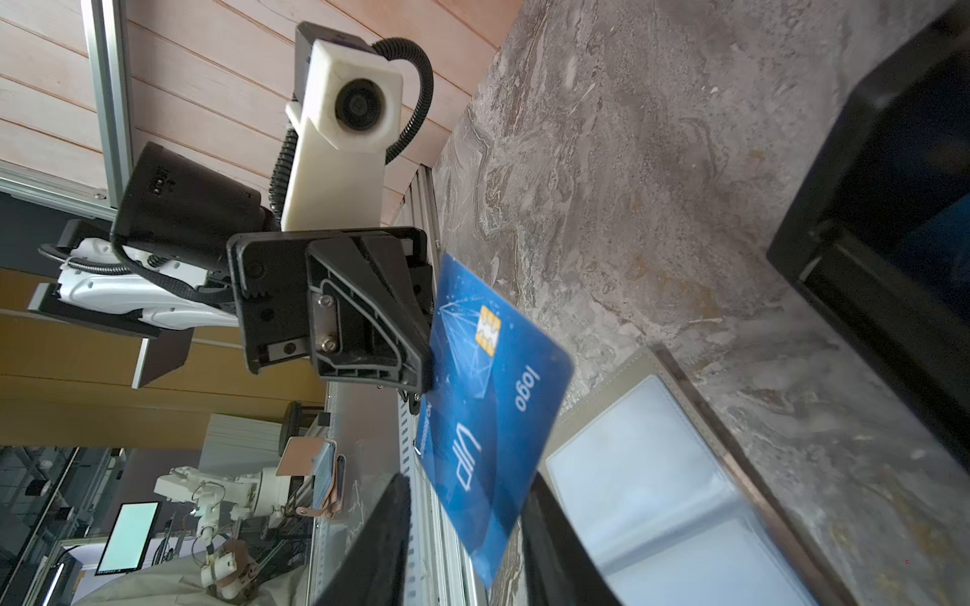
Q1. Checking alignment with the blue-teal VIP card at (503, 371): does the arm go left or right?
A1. Right

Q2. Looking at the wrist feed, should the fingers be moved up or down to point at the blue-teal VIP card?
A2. Up

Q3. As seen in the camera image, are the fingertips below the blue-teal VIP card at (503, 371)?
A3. Yes

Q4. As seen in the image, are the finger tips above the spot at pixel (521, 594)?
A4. Yes

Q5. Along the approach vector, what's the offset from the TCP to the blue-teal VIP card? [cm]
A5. 0.8cm

